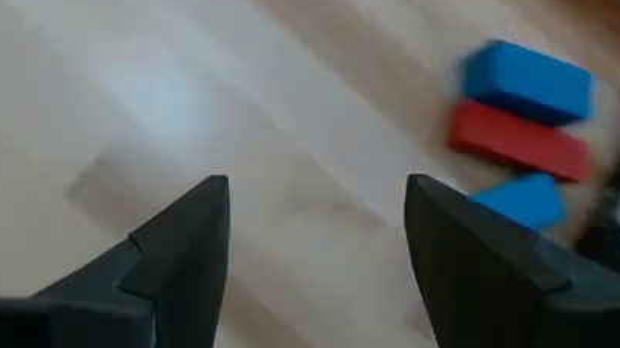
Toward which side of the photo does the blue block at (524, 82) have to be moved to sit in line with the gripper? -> left
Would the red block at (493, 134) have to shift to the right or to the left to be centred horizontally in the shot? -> left
